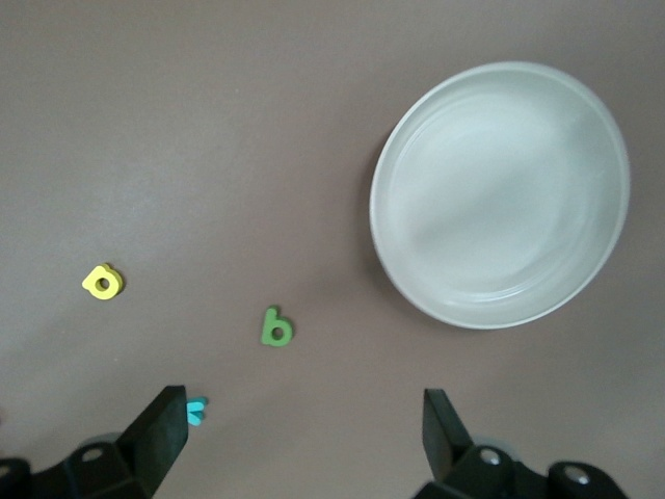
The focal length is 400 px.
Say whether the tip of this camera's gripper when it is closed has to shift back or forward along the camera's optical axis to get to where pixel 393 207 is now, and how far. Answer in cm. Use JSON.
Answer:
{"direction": "forward", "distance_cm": 14.9}

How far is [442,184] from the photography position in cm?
31.5

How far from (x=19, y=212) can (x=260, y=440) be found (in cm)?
27.4

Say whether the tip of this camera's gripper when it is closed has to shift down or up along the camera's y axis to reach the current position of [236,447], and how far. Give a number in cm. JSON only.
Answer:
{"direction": "down", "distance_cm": 11.9}

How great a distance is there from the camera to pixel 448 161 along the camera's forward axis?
1.022 feet

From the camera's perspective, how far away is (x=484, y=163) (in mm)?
314

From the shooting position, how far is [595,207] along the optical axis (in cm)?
31.6

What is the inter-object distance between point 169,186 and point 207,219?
0.124 feet

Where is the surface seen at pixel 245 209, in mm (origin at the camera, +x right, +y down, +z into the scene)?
(-71, -33, 318)

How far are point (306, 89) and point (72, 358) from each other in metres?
0.294

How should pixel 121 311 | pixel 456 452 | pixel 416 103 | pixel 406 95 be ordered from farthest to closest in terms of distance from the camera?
pixel 121 311
pixel 406 95
pixel 416 103
pixel 456 452

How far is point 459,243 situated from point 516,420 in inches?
7.14

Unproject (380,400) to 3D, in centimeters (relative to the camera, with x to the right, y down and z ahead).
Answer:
(4.1, 13.4, 35.9)

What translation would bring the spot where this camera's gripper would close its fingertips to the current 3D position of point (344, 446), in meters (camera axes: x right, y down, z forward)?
(0.019, 0.120, 0.204)

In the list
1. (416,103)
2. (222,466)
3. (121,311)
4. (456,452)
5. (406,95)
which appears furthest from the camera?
(222,466)

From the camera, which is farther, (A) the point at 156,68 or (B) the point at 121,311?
(B) the point at 121,311

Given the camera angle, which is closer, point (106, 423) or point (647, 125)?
point (647, 125)

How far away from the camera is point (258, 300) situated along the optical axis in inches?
13.17

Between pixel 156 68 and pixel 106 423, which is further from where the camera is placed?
pixel 106 423

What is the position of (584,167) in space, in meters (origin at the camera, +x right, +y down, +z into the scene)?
(0.195, -0.065, 0.312)

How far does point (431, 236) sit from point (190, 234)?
0.193m

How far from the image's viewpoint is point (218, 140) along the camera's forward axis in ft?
1.005

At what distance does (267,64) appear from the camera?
11.67 inches

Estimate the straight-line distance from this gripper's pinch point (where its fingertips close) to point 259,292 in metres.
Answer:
0.179

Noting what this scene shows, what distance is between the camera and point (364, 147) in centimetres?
31.2

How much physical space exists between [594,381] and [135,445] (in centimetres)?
39.2

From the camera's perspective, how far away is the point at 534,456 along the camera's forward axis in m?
0.379
